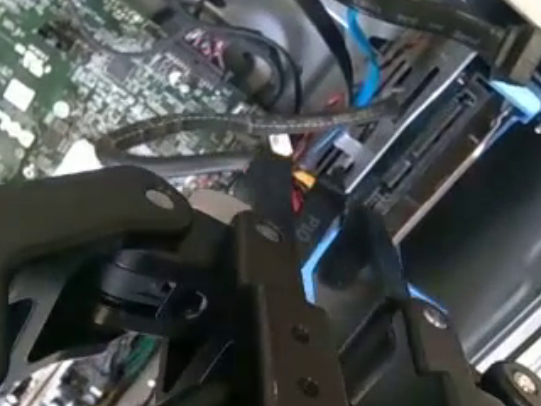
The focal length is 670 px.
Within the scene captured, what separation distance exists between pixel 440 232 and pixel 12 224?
18.7cm

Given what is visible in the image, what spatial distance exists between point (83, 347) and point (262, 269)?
31 mm

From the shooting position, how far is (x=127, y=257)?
10.7 cm

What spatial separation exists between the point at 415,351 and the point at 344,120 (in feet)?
0.40

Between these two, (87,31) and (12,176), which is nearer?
(87,31)

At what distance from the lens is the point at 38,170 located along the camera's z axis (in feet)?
1.20

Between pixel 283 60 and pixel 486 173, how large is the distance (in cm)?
13.4

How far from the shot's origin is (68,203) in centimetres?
10.1

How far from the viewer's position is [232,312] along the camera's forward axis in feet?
0.34

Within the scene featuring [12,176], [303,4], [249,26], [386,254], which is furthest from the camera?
[12,176]

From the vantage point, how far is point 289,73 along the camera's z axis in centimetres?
34.1

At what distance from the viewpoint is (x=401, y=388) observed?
0.360 ft

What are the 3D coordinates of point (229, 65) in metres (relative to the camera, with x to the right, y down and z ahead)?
(-0.020, -0.068, 0.339)

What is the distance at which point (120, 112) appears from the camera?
0.35 metres

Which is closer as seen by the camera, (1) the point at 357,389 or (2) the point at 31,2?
(1) the point at 357,389

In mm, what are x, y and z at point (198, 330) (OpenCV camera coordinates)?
(-12, 21, 112)

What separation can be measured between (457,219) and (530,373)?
0.435ft

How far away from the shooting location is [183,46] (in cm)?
33.5

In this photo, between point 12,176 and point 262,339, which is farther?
point 12,176

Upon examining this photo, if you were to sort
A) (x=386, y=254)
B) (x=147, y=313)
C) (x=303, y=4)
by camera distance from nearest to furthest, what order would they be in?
1. (x=147, y=313)
2. (x=386, y=254)
3. (x=303, y=4)

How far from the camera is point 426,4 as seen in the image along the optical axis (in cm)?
16.3

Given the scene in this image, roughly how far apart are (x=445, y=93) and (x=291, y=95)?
0.481 ft

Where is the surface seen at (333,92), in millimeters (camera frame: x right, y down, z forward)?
(32, -56, 341)
